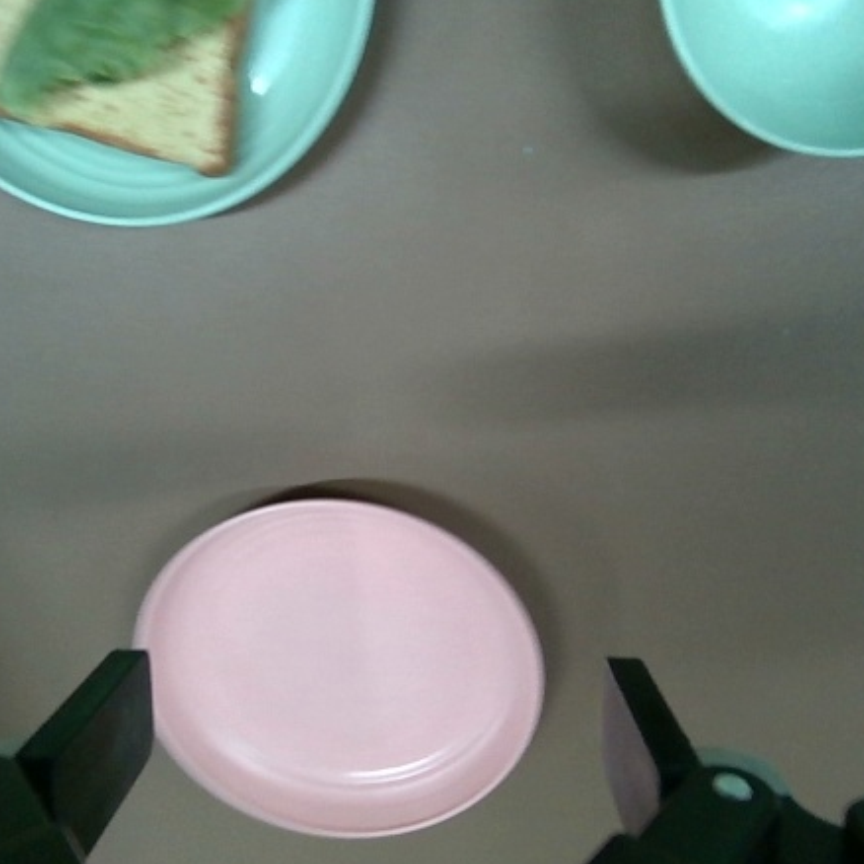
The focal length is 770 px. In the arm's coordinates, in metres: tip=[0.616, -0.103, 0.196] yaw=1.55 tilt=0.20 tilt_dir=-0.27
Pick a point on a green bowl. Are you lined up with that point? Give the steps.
Green bowl: pixel (839, 40)
Where the gripper would land: (424, 423)
Error right in the picture ≈ 0.159 m
Error up in the picture ≈ 0.155 m
Picture right, in the arm's axes = (cos(yaw), sin(yaw)) = (cos(1.55), sin(1.55)) = (0.021, 1.000)
Picture up, in the arm's axes = (-sin(yaw), cos(yaw)) = (-1.000, 0.021)
Move = error right × picture right + error up × picture up = 0.159 × (0.021, 1.000) + 0.155 × (-1.000, 0.021) = (-0.152, 0.162) m
Target = tip + move = (0.616, -0.103) + (-0.152, 0.162) = (0.464, 0.059) m
Length of the move = √((-0.152)² + 0.162²) = 0.222 m
Lined up (within 0.02 m)? 0.222 ≥ 0.02, so no
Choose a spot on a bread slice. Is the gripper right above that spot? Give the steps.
Bread slice: pixel (176, 113)
Where the gripper would land: (424, 423)
Error right in the picture ≈ -0.091 m
Error up in the picture ≈ 0.134 m
Picture right, in the arm's axes = (cos(yaw), sin(yaw)) = (cos(1.55), sin(1.55)) = (0.021, 1.000)
Picture up, in the arm's axes = (-sin(yaw), cos(yaw)) = (-1.000, 0.021)
Move = error right × picture right + error up × picture up = -0.091 × (0.021, 1.000) + 0.134 × (-1.000, 0.021) = (-0.136, -0.088) m
Target = tip + move = (0.616, -0.103) + (-0.136, -0.088) = (0.480, -0.191) m
Length of the move = √((-0.136)² + (-0.088)²) = 0.162 m
Lined up (within 0.02 m)? 0.162 ≥ 0.02, so no
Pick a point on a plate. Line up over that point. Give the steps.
Plate: pixel (348, 661)
Where the gripper would land: (424, 423)
Error right in the picture ≈ -0.042 m
Error up in the picture ≈ -0.131 m
Picture right, in the arm's axes = (cos(yaw), sin(yaw)) = (cos(1.55), sin(1.55)) = (0.021, 1.000)
Picture up, in the arm's axes = (-sin(yaw), cos(yaw)) = (-1.000, 0.021)
Move = error right × picture right + error up × picture up = -0.042 × (0.021, 1.000) + (-0.131) × (-1.000, 0.021) = (0.130, -0.045) m
Target = tip + move = (0.616, -0.103) + (0.130, -0.045) = (0.746, -0.148) m
Length of the move = √(0.130² + (-0.045)²) = 0.138 m
Lined up to begin with (within 0.02 m)? 0.138 ≥ 0.02, so no
